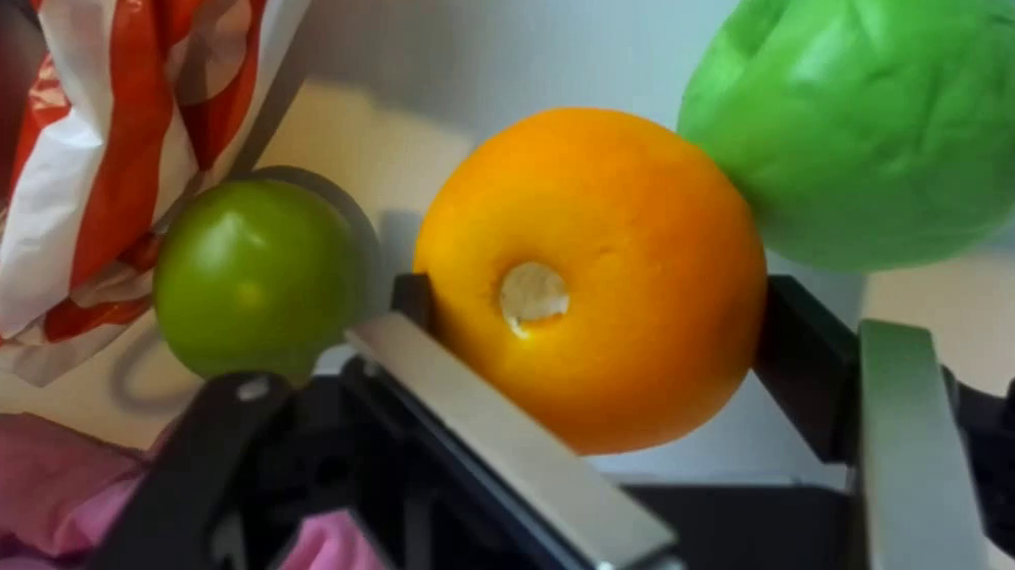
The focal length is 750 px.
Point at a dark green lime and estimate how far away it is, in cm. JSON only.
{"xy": [258, 273], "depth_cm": 21.9}
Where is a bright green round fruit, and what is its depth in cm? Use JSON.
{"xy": [871, 111], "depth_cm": 15.0}
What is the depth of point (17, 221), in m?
0.203
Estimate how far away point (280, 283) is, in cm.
22.0
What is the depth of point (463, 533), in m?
0.099
